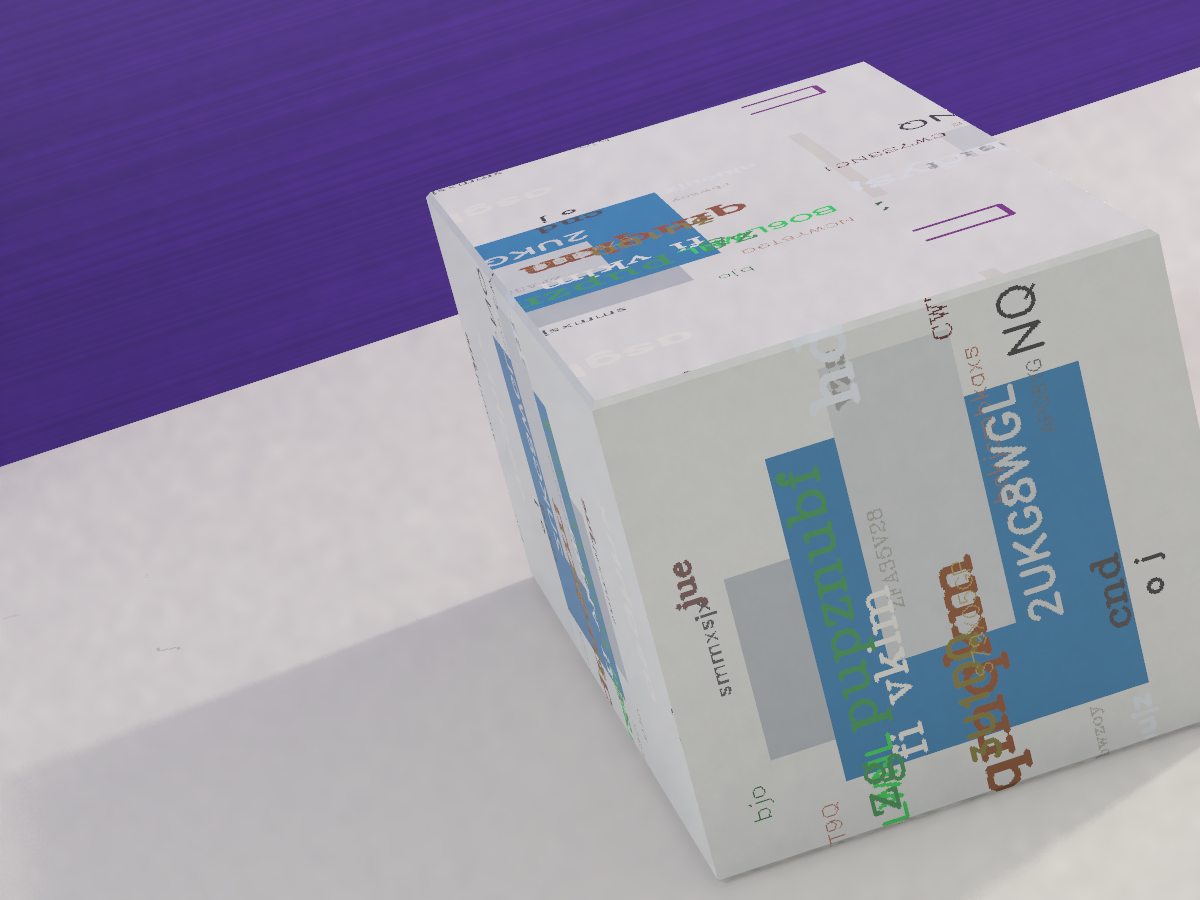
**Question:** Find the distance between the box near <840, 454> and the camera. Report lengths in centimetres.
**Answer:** 40.6

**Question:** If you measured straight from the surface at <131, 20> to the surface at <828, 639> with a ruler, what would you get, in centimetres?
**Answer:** 42.3

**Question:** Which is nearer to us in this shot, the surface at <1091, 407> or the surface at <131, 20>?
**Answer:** surface at <1091, 407>

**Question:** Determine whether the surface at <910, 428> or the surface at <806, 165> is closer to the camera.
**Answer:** surface at <910, 428>

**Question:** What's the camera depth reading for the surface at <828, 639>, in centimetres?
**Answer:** 41.2

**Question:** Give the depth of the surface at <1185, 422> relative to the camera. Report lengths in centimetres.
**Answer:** 41.4

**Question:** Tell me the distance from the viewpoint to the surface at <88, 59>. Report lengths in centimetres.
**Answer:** 79.3

